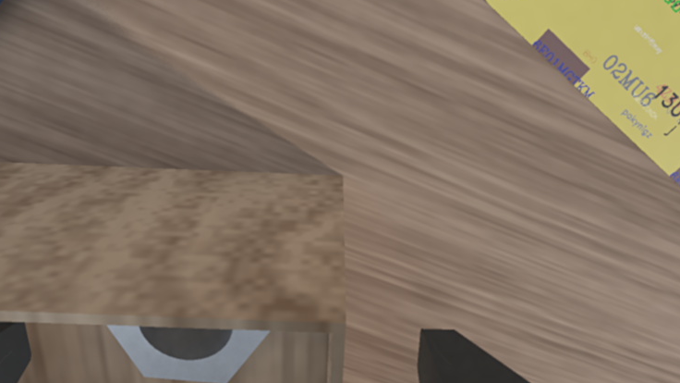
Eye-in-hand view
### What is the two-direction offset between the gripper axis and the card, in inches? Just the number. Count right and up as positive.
[4.0, 2.3]

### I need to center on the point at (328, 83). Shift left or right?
right

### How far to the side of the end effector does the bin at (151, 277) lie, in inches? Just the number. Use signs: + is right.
-0.3

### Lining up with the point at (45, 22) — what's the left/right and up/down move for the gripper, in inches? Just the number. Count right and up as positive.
[-1.8, 2.7]

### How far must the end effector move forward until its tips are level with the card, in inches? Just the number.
1.4

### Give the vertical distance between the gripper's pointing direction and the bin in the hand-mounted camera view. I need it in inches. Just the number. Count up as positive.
1.1

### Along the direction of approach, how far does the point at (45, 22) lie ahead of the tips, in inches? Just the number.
1.4

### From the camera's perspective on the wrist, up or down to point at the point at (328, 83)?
up

